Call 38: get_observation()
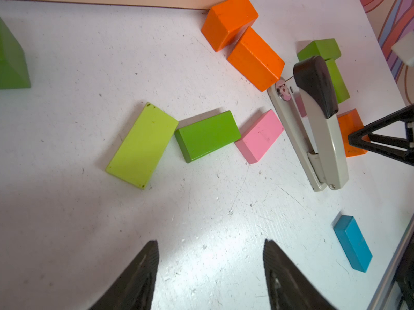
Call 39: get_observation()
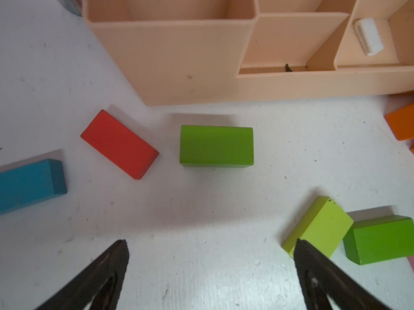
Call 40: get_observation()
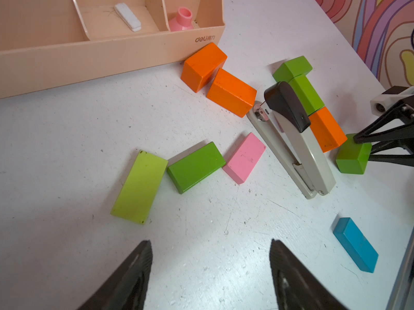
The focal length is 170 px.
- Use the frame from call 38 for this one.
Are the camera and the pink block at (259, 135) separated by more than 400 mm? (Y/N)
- N.
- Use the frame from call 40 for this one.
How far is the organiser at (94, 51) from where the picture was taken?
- 161 mm.
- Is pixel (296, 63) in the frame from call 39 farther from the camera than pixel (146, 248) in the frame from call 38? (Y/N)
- Y.
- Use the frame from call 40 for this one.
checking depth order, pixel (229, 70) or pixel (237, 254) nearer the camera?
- Pixel (237, 254).
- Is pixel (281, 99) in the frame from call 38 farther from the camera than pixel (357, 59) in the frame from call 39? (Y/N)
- Y.
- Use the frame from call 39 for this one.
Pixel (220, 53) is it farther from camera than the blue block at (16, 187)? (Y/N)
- N.
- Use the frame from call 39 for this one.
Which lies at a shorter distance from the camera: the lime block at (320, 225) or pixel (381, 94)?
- The lime block at (320, 225).
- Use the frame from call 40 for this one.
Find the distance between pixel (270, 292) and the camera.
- 183 mm.
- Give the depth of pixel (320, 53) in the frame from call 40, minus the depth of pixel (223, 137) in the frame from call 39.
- 243 mm.
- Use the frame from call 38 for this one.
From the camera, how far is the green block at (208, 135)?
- 159 mm.
